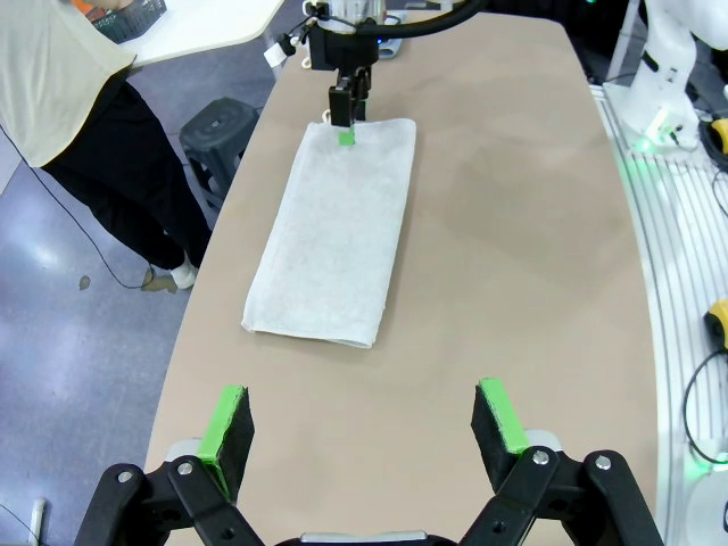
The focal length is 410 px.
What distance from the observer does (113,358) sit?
1.496 metres

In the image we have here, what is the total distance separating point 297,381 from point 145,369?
1300 mm

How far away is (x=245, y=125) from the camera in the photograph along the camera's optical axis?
4.563 feet

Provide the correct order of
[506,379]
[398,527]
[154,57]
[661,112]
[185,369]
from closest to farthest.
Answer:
[398,527] → [506,379] → [185,369] → [661,112] → [154,57]

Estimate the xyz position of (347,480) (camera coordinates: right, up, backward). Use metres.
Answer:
(-0.016, -0.206, -0.396)

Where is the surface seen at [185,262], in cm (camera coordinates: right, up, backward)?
(-66.4, 7.3, -145.6)

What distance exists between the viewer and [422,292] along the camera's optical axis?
0.484m

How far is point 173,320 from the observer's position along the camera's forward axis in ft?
5.062

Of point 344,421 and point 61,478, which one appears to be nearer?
point 344,421

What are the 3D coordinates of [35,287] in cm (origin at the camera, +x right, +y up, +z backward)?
(-177.4, -3.0, -174.4)

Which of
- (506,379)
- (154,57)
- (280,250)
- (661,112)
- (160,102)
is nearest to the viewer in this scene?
(506,379)

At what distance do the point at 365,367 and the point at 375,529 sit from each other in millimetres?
177

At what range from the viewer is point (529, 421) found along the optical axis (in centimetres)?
39.8

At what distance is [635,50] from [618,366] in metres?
2.375

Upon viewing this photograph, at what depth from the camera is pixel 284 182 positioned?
0.596 m

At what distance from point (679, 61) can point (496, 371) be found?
0.712 metres

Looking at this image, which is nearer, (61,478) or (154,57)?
(154,57)

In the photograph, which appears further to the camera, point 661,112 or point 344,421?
point 661,112

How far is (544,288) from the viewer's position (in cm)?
46.6

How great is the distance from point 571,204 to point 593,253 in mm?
80

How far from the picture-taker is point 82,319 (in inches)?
63.25

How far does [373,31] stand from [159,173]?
81.7cm

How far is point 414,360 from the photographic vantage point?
448 mm
